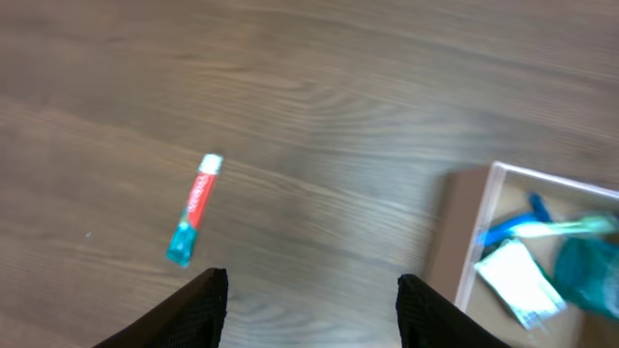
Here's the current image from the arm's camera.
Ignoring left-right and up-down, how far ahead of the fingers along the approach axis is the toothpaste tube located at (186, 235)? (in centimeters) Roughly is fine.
Around 25 cm.
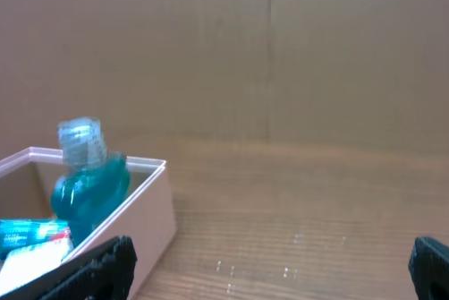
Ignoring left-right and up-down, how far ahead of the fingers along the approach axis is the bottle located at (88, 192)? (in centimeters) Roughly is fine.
Around 13 cm.
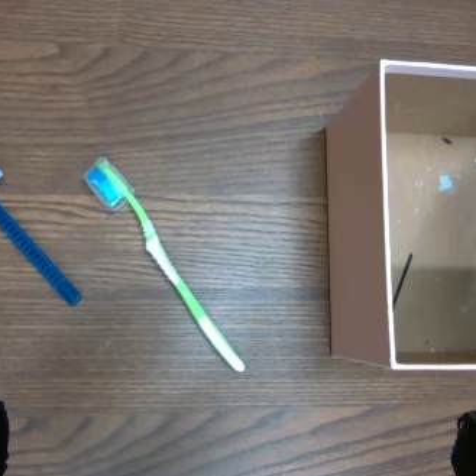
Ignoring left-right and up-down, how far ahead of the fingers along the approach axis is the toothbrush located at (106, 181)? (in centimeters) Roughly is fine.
Around 26 cm.
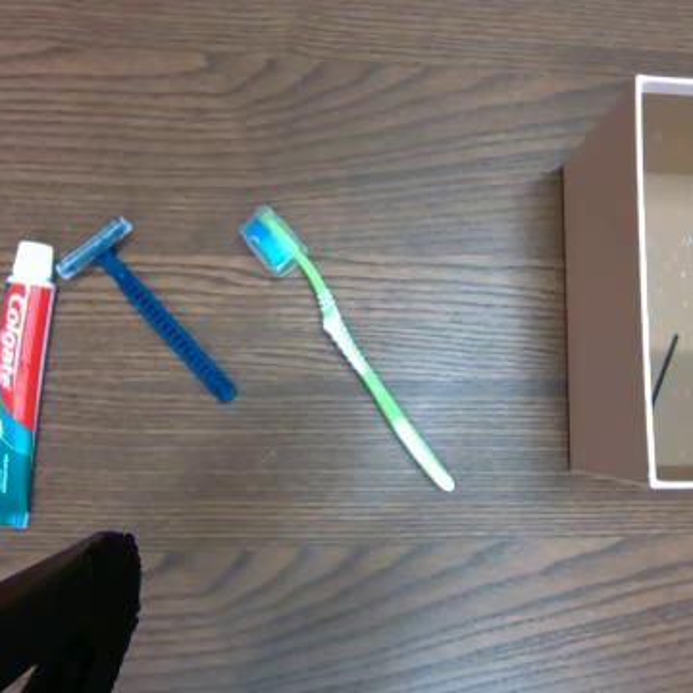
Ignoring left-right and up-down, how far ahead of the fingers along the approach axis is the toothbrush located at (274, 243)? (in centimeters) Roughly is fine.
Around 26 cm.
